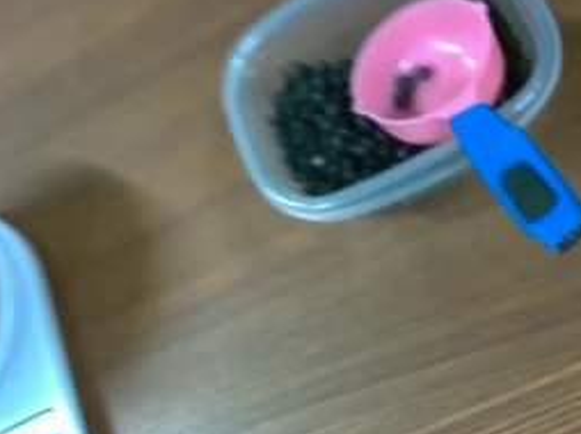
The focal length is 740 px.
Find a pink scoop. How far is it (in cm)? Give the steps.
Position in the image: (438, 35)
Edge pixels: (365, 116), (488, 24)
Span in pixels = √((488 - 365)² + (116 - 24)²) = 154 px
True span ≈ 7.4 cm
Distance from the camera = focal length · true span / span in pixels = 740 · 7.4 / 154 = 35.6 cm
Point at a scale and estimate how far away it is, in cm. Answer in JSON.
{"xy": [10, 430], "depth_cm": 43.4}
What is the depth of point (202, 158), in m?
0.46
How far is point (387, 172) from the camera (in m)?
0.34
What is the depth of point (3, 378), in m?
0.44
